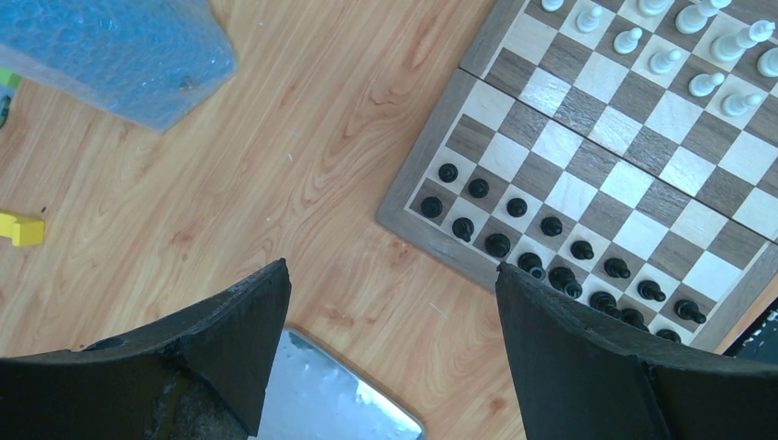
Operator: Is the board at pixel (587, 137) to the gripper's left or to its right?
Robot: right
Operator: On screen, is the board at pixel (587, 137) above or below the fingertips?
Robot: above
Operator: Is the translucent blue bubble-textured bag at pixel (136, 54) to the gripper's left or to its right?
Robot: left
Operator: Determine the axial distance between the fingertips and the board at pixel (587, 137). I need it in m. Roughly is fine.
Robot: 0.17 metres
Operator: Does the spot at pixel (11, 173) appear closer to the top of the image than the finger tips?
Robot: yes
